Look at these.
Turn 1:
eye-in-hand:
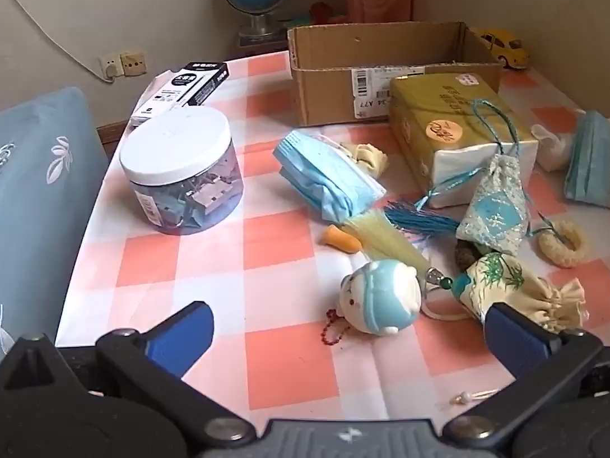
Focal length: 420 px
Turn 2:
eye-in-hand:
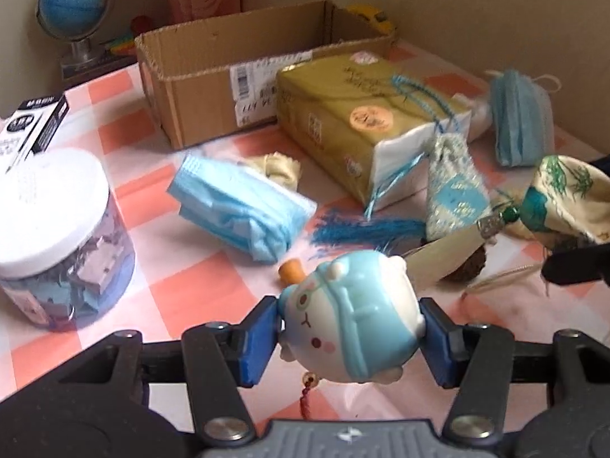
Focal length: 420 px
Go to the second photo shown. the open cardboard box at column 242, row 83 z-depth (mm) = 326
